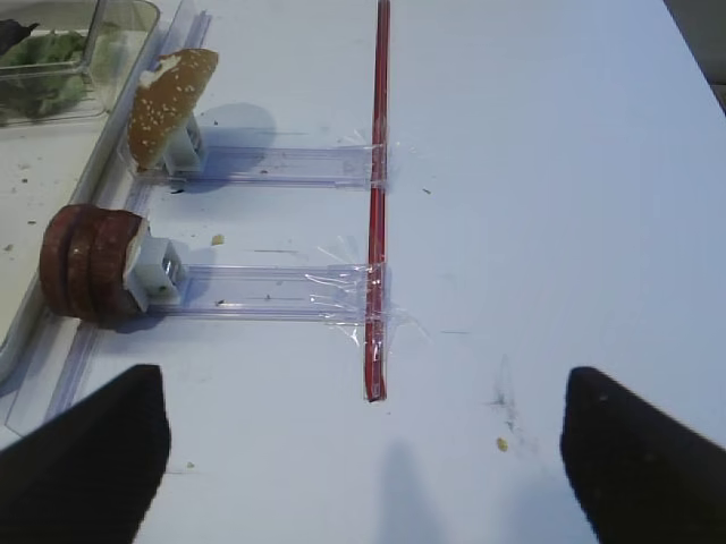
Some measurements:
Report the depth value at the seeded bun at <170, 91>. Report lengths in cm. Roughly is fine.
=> 33 centimetres
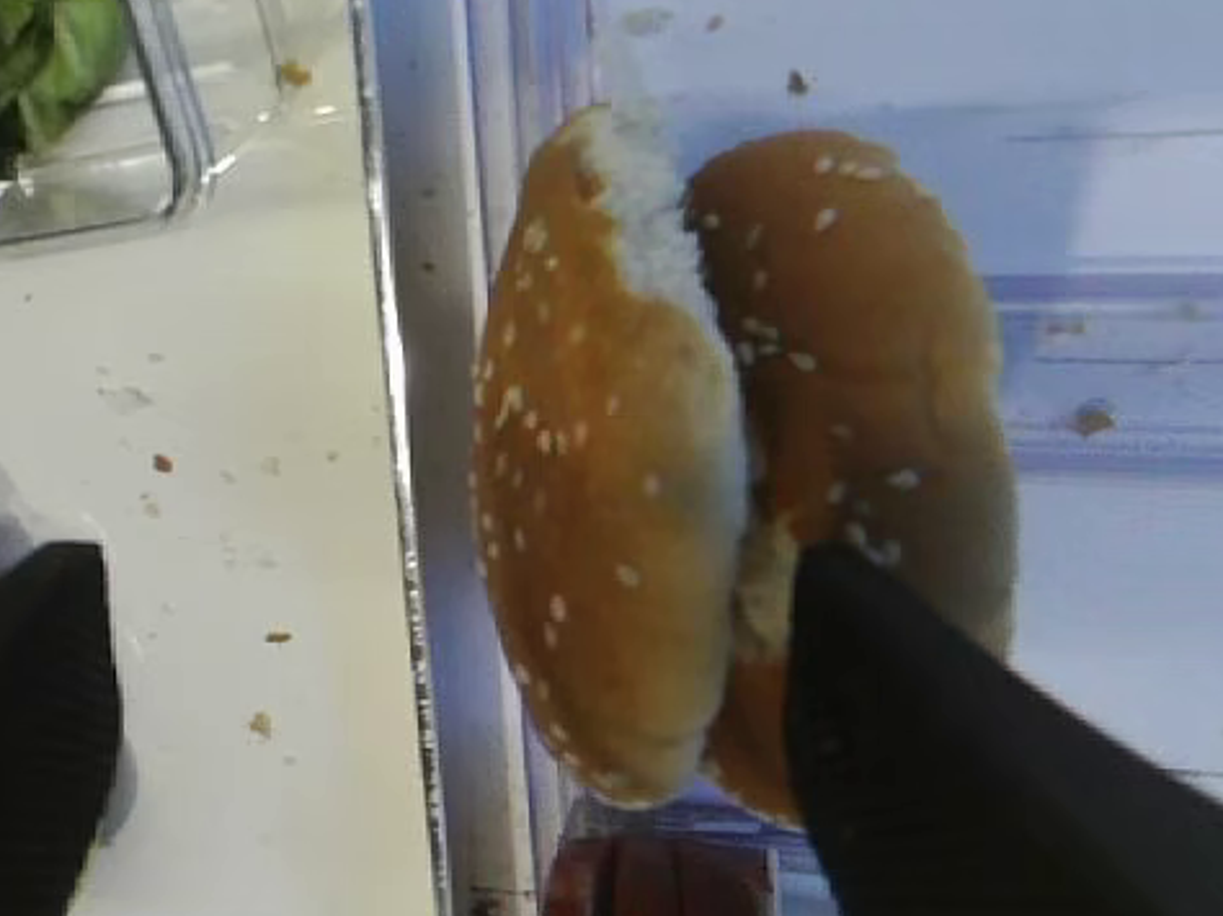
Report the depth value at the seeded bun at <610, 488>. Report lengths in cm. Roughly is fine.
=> 13 centimetres
